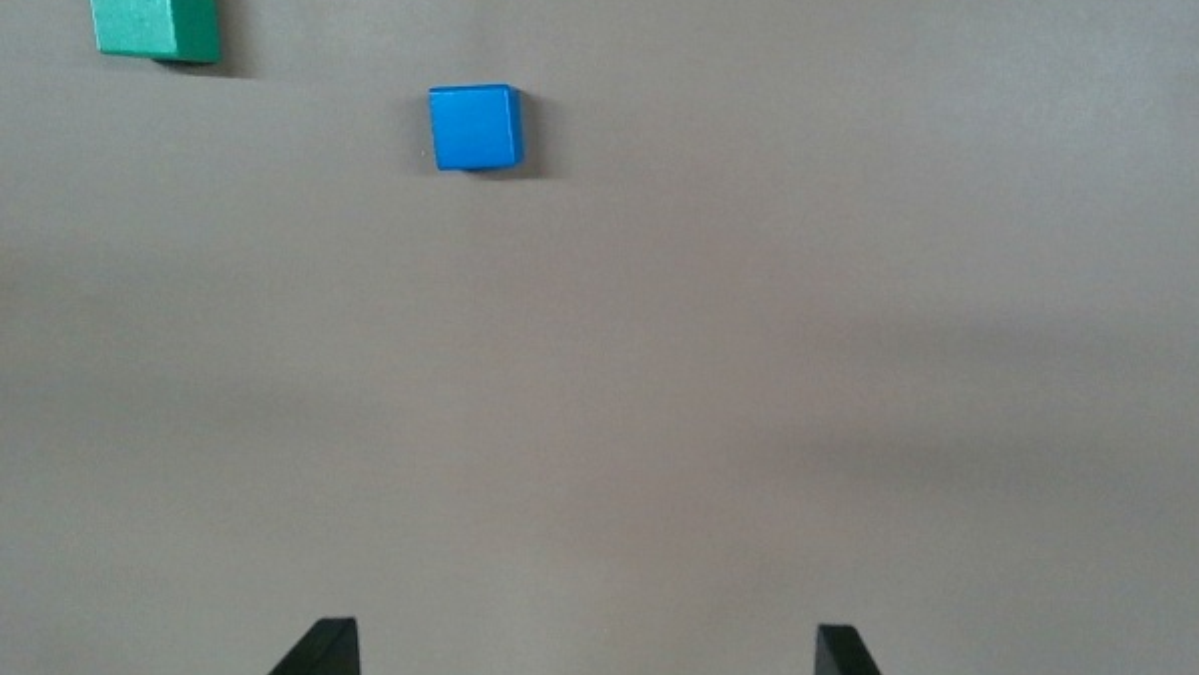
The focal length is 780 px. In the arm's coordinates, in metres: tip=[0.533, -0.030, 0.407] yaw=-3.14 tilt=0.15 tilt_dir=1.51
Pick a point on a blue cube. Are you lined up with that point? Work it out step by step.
Blue cube: at (474, 119)
Where the gripper would land: (631, 290)
Offset right in the image ~ -0.095 m
Offset up in the image ~ 0.118 m
Image right, in the arm's axes = (cos(yaw), sin(yaw)) = (cos(-3.14), sin(-3.14)) = (-1.000, -0.002)
Image up, in the arm's axes = (-sin(yaw), cos(yaw)) = (0.002, -1.000)
Move = offset right * image right + offset up * image up = -0.095 * (-1.000, -0.002) + 0.118 * (0.002, -1.000) = (0.095, -0.118) m
New position = tip + move = (0.533, -0.030) + (0.095, -0.118) = (0.628, -0.148) m
Length of the move = sqrt(0.095**2 + (-0.118)**2) = 0.151 m
Lined up (within 0.02 m)? 0.151 >= 0.02, so no
